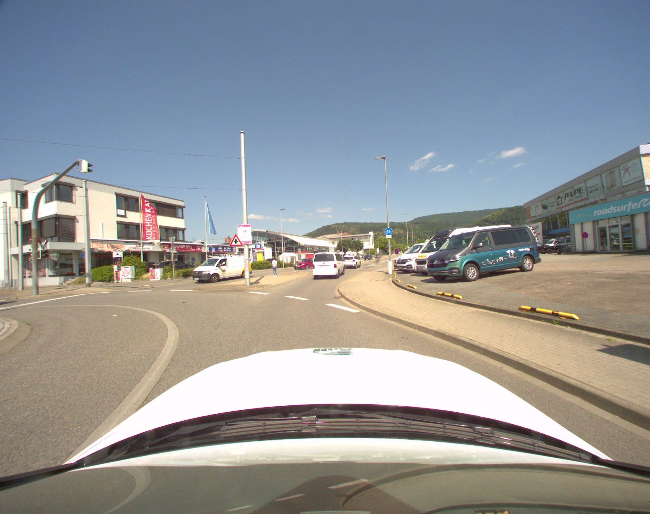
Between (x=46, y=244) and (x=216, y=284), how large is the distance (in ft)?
36.8

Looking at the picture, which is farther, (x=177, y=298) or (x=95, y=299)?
(x=95, y=299)

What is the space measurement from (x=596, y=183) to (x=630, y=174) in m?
5.60

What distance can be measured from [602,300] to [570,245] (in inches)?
1202

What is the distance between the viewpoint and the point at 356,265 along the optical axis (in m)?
29.7

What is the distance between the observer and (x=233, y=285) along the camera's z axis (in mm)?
15585

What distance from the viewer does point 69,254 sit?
89.8ft

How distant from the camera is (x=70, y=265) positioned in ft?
95.0

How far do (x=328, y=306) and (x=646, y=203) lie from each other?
1013 inches

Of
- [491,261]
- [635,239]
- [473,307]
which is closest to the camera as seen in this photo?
[473,307]

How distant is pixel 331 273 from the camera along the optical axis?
17200 millimetres

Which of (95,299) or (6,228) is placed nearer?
(95,299)

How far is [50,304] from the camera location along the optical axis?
1179cm

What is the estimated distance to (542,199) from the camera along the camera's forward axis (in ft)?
153

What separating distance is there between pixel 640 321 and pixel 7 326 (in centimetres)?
1250

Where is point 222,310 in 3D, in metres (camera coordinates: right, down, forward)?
(-3.40, 1.72, 7.73)

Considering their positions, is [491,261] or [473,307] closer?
[473,307]

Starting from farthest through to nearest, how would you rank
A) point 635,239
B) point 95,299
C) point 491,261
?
point 635,239
point 95,299
point 491,261

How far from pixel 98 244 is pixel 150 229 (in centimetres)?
799

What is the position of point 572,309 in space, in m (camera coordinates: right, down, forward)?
(4.83, 1.05, 4.83)

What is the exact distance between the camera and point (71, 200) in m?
30.4

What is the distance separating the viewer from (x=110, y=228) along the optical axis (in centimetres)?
2913

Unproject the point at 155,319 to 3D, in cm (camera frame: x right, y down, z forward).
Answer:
(-476, 172, 664)
